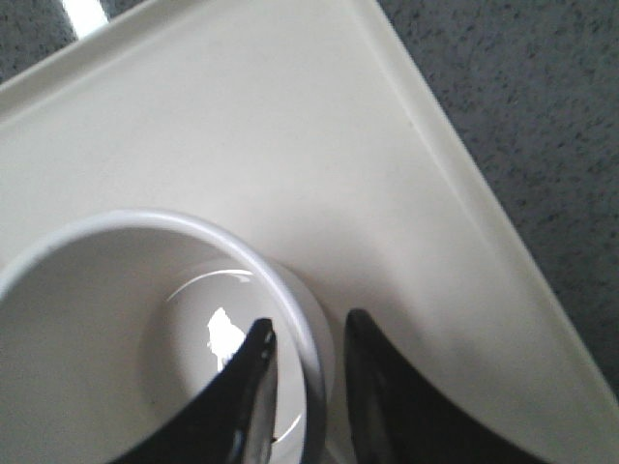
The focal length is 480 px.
What's the depth to point (x=233, y=399)?
It's 7.8 centimetres away.
What's the depth to point (x=145, y=67)?
It's 22.4 centimetres away.
What's the depth to point (x=38, y=292)?
It's 13.4 centimetres away.
What's the depth to point (x=208, y=287)?
It's 20.3 centimetres away.
